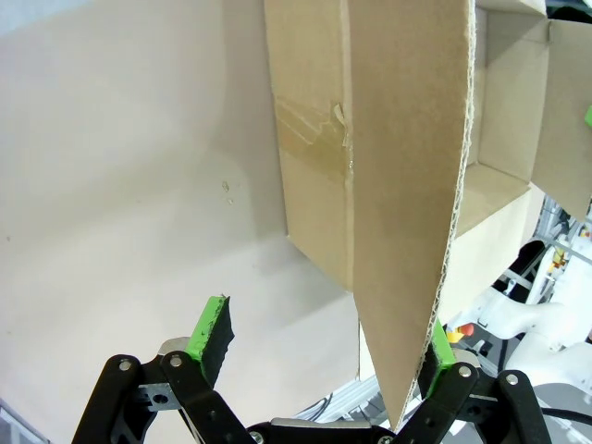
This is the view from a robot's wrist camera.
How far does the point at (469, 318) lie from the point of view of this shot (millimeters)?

Depth: 800 mm.

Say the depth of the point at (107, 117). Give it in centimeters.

It's 20.6 cm away.

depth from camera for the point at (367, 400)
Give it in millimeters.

Approximately 923 mm.

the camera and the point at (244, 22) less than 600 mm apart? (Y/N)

Y

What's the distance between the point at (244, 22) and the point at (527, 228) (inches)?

Somewhere around 32.6 in.

